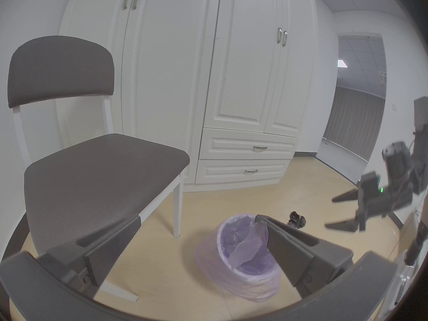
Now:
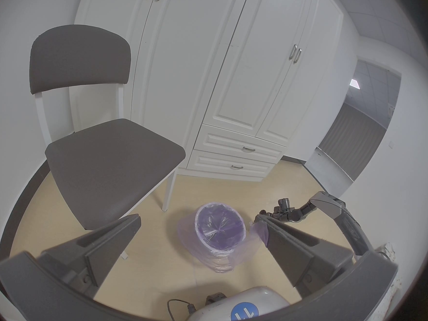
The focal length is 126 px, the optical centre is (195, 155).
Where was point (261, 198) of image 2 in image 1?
[283, 200]
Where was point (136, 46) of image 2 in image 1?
[118, 56]
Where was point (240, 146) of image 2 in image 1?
[250, 146]
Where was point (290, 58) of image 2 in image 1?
[278, 42]
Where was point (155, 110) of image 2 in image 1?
[149, 121]
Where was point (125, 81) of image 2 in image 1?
[111, 92]
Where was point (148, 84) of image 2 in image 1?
[137, 93]
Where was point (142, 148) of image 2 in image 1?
[132, 157]
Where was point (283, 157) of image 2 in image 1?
[293, 154]
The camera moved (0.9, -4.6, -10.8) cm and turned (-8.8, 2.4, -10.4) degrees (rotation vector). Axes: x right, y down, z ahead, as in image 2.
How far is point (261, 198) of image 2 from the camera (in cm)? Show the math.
In image 1: (283, 200)
Lens distortion: too large to triangulate
Depth ≈ 100.7 cm
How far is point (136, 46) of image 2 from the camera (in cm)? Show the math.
In image 1: (118, 56)
Lens distortion: too large to triangulate
Depth ≈ 42.5 cm
